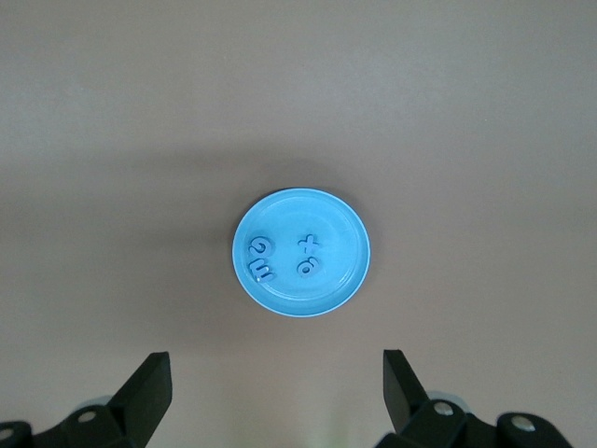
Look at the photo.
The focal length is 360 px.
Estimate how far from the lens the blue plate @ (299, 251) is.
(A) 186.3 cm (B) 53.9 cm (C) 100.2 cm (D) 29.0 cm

B

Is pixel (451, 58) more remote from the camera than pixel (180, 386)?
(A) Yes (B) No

B

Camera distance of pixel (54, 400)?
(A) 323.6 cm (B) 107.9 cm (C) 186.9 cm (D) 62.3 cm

D

